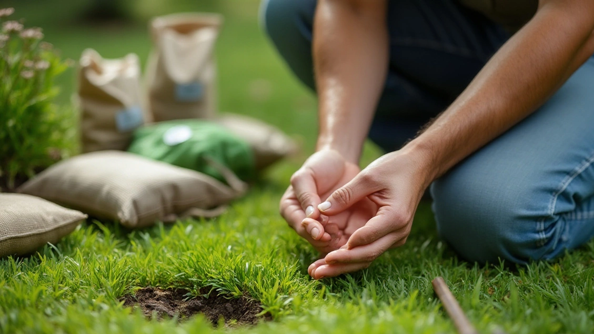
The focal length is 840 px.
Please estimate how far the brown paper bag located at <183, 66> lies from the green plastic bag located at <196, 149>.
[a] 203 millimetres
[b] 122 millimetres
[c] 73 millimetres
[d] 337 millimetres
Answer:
[a]
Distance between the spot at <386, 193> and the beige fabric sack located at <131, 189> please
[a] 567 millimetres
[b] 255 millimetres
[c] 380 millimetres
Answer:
[c]
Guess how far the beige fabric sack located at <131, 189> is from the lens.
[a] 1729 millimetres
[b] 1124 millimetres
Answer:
[b]
